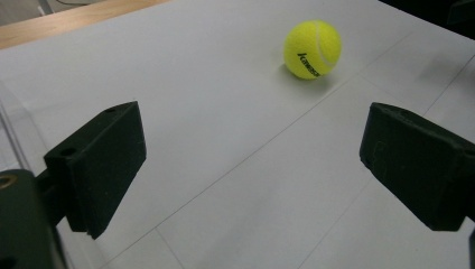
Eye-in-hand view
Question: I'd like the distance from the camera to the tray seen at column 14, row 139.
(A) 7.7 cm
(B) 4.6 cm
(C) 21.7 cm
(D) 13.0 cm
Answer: (C)

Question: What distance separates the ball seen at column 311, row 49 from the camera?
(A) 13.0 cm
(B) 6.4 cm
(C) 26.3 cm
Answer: (C)

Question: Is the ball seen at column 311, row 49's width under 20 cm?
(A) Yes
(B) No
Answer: (A)

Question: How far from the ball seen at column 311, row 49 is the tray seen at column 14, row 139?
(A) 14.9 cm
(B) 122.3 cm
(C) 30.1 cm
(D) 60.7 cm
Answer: (C)

